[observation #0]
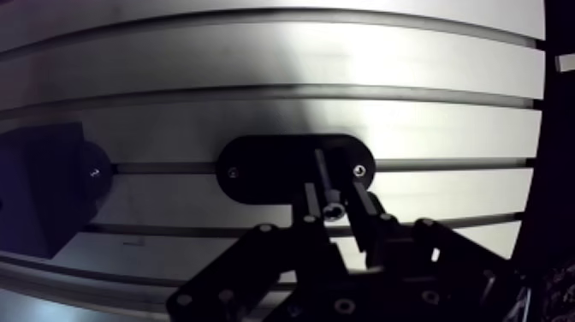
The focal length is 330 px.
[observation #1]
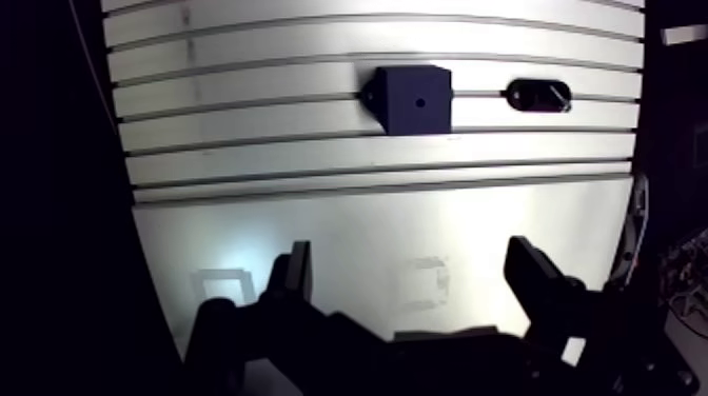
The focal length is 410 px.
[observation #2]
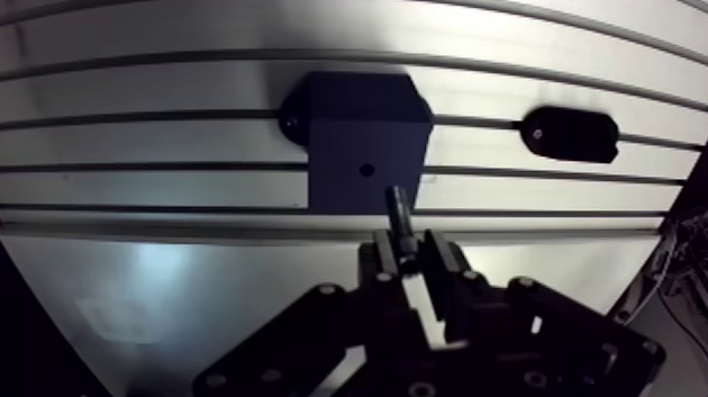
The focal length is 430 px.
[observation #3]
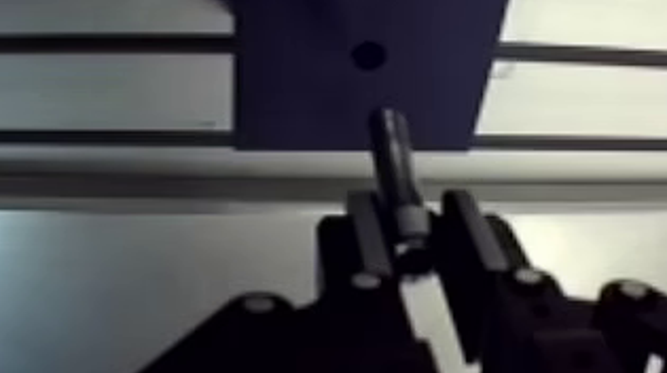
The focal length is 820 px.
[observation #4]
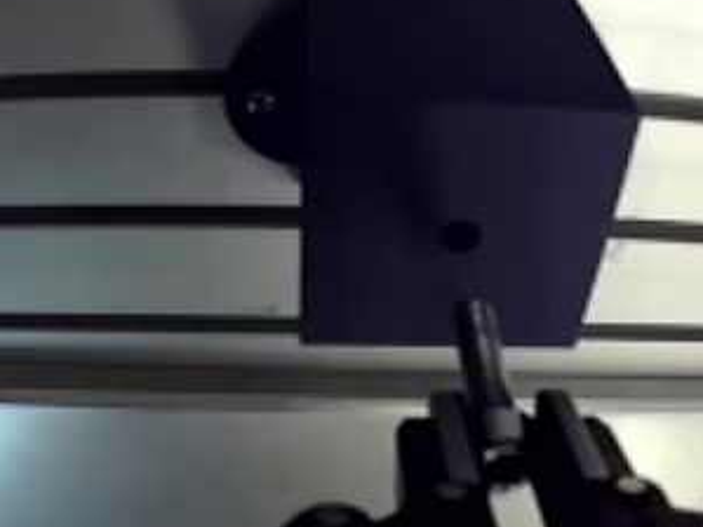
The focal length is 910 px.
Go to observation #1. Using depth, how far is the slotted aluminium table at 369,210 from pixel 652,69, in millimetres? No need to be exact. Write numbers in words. One thousand seven hundred eighty millimetres.
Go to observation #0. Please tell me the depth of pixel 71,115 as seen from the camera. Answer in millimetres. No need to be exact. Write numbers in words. Two hundred nine millimetres.
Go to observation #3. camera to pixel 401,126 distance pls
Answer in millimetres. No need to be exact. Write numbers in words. Two hundred one millimetres.
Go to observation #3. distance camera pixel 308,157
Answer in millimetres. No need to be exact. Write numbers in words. Three hundred fifty-four millimetres.
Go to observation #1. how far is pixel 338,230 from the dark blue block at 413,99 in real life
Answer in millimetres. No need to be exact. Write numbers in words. Two hundred fifteen millimetres.
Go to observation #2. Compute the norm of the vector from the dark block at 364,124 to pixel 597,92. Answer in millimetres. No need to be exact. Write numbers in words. Two hundred twenty-two millimetres.
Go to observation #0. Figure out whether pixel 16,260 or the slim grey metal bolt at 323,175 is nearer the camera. The slim grey metal bolt at 323,175.
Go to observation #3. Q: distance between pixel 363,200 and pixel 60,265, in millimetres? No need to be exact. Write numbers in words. Two hundred forty-eight millimetres.
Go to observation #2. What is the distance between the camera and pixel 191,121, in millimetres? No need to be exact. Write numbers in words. Three hundred nineteen millimetres.
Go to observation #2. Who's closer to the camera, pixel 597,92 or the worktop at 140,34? The worktop at 140,34.
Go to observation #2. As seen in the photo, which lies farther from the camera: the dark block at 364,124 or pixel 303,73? Pixel 303,73.
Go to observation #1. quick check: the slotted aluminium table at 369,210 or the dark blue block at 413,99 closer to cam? The dark blue block.
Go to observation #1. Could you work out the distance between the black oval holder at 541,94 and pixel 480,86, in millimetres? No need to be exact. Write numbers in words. Eighty-five millimetres.
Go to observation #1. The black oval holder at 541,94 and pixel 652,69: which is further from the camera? Pixel 652,69.
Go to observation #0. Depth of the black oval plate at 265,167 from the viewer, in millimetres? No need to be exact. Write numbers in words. Two hundred eight millimetres.
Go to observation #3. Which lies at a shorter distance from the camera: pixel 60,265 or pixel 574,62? Pixel 574,62.
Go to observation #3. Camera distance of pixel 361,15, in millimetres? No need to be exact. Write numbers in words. Two hundred fourteen millimetres.
